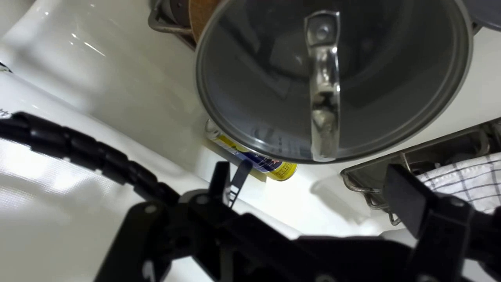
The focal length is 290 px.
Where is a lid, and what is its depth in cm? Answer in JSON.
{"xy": [265, 98], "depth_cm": 23.1}
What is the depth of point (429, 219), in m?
0.096
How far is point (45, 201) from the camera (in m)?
0.224
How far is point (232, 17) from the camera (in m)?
0.166
